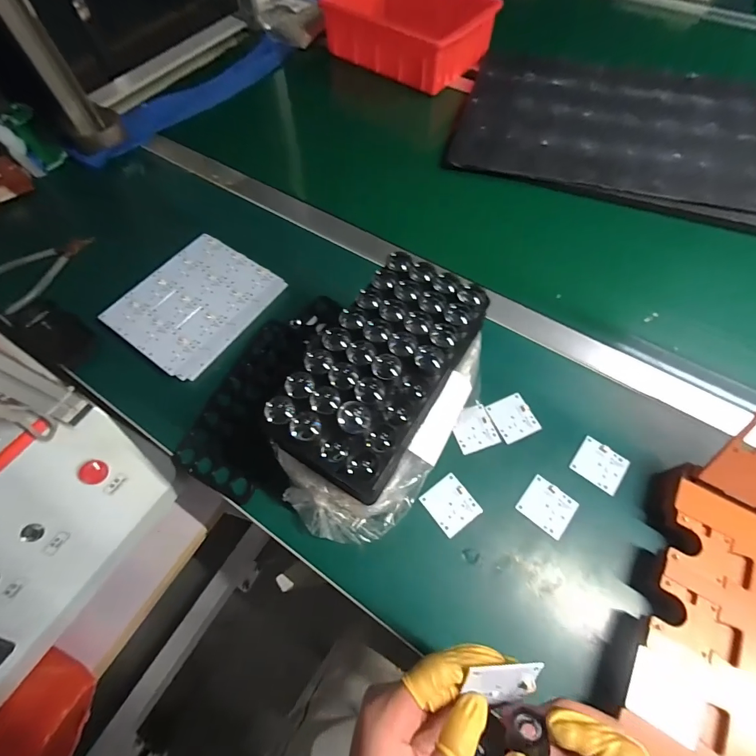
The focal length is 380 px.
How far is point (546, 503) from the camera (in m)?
0.385
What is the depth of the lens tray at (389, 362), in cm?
32.1
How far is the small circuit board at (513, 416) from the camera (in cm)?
43.1
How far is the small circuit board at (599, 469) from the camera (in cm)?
40.7
